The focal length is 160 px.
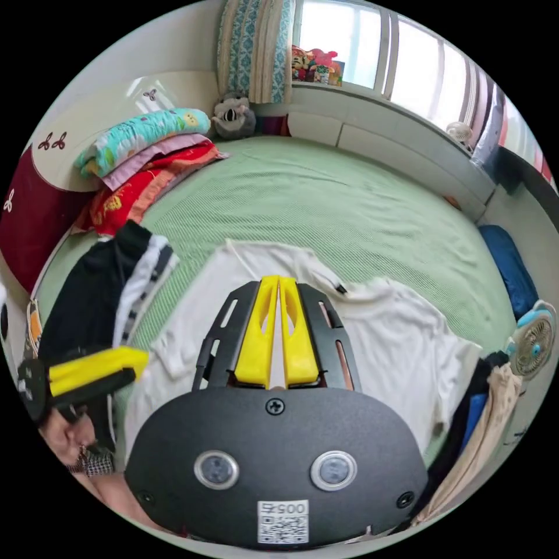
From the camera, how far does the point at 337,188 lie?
0.533 m

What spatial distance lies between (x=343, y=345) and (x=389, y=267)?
34.6 centimetres

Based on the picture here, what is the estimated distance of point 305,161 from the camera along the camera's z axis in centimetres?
67.9

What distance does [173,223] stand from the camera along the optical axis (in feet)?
1.252

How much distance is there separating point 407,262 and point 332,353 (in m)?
0.418

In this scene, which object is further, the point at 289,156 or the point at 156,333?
the point at 289,156

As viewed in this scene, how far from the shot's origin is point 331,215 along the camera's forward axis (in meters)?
0.419

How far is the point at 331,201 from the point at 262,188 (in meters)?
0.228

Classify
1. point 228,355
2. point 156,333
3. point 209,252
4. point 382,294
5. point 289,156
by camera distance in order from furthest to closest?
1. point 289,156
2. point 209,252
3. point 382,294
4. point 156,333
5. point 228,355

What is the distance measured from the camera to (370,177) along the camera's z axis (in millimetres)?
688

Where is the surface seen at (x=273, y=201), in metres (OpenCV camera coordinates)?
(-0.026, -0.238, 0.440)

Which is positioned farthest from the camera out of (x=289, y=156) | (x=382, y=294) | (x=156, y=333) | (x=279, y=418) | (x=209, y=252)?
(x=289, y=156)

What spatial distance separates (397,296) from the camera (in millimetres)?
278

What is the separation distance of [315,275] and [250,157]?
2.509ft

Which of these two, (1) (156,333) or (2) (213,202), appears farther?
(2) (213,202)

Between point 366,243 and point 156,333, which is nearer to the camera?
point 156,333

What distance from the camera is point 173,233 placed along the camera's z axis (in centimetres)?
35.9

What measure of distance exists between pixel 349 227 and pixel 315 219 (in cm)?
9.2

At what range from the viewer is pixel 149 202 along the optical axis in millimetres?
412

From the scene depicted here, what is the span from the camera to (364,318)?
0.262 meters

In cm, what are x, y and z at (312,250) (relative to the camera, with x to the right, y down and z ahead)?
(6.4, -6.9, 33.2)

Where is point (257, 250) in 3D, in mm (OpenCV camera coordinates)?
(-52, -67, 327)

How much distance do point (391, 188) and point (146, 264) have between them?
39.59 inches
